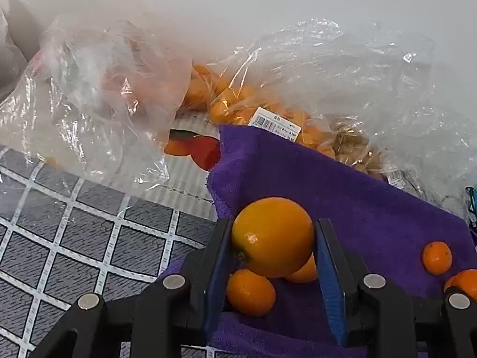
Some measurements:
Q: Is this statement true or false: the smooth orange located at (435, 256) is not to the left of the smooth round orange-yellow citrus fruit located at (273, 233)?
A: true
Q: If the wrist camera rolled 180 degrees about its lens axis, on which side of the smooth round orange-yellow citrus fruit located at (273, 233) would the smooth orange located at (435, 256) appear, left or right?
A: left
Q: Should the camera swing right or left to carry the purple towel located at (377, 220) away from the centre of the view?
A: left
